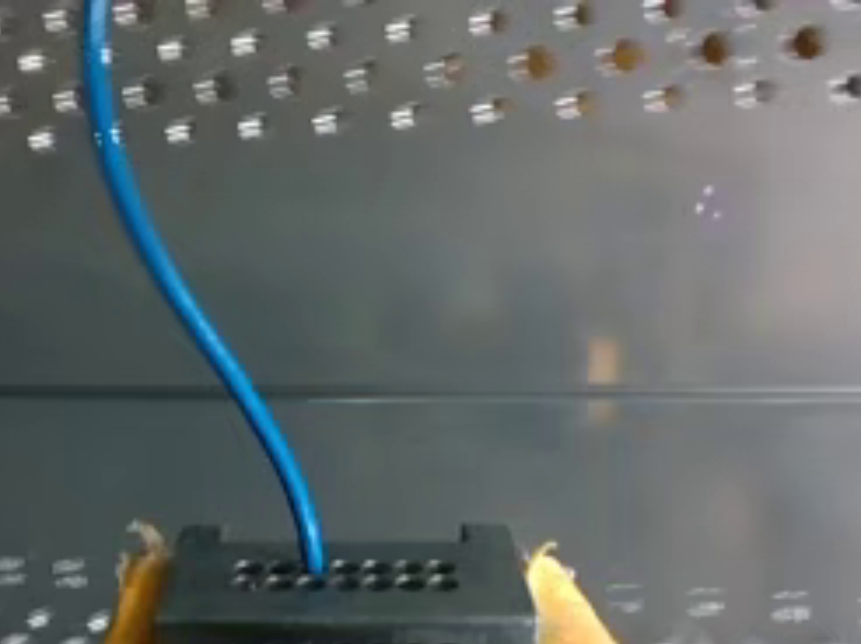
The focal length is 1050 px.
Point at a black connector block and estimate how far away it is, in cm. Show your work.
Pixel: (344, 607)
Edge pixels: (159, 614), (533, 614)
Size in pixels = 533 − 159 = 374 px
Actual size ≈ 4.0 cm
Depth = focal length × actual size / size in pixels = 1050 × 4.0 / 374 = 11.2 cm
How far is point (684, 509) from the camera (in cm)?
26.6
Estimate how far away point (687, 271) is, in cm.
25.4
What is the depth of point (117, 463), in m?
0.30
